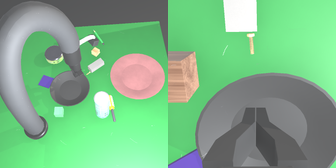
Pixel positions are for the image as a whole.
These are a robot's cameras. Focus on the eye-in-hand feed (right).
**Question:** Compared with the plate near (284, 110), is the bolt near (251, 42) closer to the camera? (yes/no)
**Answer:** Yes.

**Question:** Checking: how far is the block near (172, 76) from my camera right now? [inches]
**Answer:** Roughly 6.1in.

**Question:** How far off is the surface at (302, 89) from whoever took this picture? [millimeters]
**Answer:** Roughly 180mm.

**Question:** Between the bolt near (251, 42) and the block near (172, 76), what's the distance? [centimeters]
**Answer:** Roughly 7.8cm.

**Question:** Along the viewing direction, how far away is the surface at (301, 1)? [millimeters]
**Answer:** Roughly 165mm.

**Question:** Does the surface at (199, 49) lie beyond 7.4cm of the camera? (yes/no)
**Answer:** Yes.

